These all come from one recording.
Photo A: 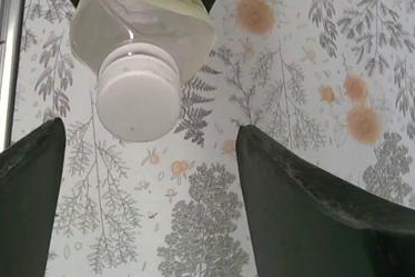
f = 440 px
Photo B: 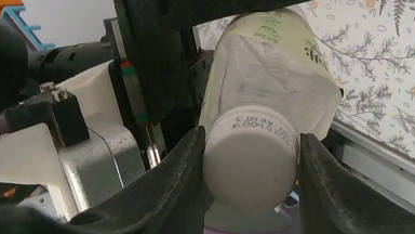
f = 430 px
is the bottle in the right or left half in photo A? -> left
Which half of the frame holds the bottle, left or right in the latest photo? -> right
